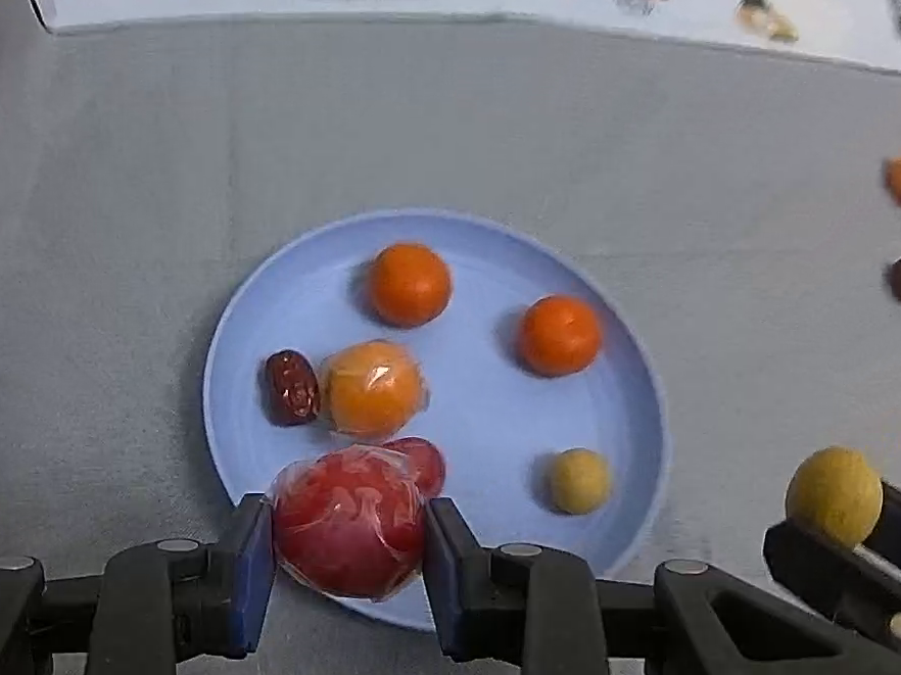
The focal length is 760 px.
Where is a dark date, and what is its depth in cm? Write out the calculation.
Pixel: (292, 383)
Endpoints: (285, 351), (299, 424)
Size in pixels = sqrt((299 - 285)^2 + (424 - 351)^2) = 74 px
Real size ≈ 3.1 cm
Depth = focal length * real size / size in pixels = 760 * 3.1 / 74 = 31.8 cm
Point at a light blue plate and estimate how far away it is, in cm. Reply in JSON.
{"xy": [496, 421], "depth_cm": 32.9}
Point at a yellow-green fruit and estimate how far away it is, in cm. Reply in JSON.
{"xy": [837, 494], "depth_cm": 15.1}
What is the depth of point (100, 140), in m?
0.405
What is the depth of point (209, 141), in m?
0.413
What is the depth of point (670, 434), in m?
0.337
